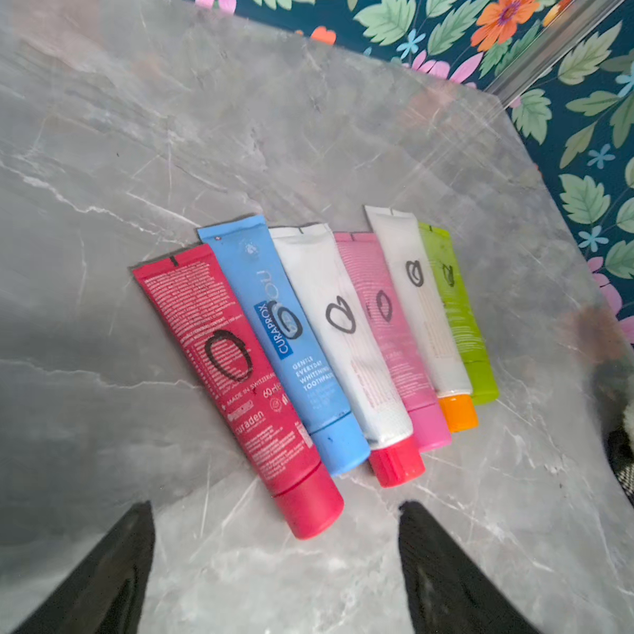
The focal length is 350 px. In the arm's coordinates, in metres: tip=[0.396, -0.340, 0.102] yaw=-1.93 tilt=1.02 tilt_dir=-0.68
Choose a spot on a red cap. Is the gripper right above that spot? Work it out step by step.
Red cap: at (398, 463)
Where the gripper would land: (204, 516)
Gap right in the picture: about 0.095 m
Gap up in the picture: about 0.022 m
Picture right, in the arm's axes = (cos(yaw), sin(yaw)) = (cos(-1.93), sin(-1.93)) = (-0.352, -0.936)
Picture up, in the arm's axes = (-sin(yaw), cos(yaw)) = (0.936, -0.352)
Move = gap right * picture right + gap up * picture up = 0.095 * (-0.352, -0.936) + 0.022 * (0.936, -0.352) = (-0.013, -0.097) m
Goal = tip + move = (0.396, -0.340) + (-0.013, -0.097) = (0.383, -0.437) m
Length of the move = sqrt((-0.013)^2 + (-0.097)^2) = 0.098 m
Lined up (within 0.02 m)? 0.098 >= 0.02, so no
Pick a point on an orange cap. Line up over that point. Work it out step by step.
Orange cap: at (459, 413)
Where the gripper would land: (204, 516)
Gap right in the picture: about 0.151 m
Gap up in the picture: about 0.051 m
Picture right, in the arm's axes = (cos(yaw), sin(yaw)) = (cos(-1.93), sin(-1.93)) = (-0.352, -0.936)
Picture up, in the arm's axes = (-sin(yaw), cos(yaw)) = (0.936, -0.352)
Move = gap right * picture right + gap up * picture up = 0.151 * (-0.352, -0.936) + 0.051 * (0.936, -0.352) = (-0.005, -0.159) m
Goal = tip + move = (0.396, -0.340) + (-0.005, -0.159) = (0.391, -0.499) m
Length of the move = sqrt((-0.005)^2 + (-0.159)^2) = 0.159 m
Lined up to begin with (within 0.02 m)? 0.159 >= 0.02, so no
